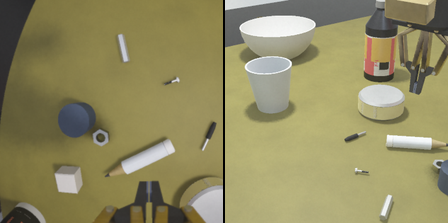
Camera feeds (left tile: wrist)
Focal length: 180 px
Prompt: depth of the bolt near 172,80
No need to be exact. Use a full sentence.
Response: From the look of it, the bolt near 172,80 is 204 millimetres from the camera.

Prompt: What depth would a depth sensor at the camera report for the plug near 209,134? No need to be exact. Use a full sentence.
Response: The range from the camera to the plug near 209,134 is 201 millimetres.

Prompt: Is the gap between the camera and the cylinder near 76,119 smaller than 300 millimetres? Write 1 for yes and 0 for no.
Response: 1

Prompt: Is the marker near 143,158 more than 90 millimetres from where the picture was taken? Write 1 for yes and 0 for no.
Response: 1

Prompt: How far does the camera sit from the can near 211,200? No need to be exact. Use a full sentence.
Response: From where the picture was taken, the can near 211,200 is about 182 millimetres away.

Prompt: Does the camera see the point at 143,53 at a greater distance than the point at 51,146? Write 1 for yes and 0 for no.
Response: 0

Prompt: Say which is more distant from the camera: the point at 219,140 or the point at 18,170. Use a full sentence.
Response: Comparing how far the point at 219,140 and the point at 18,170 are from the camera, the farther is the point at 18,170.

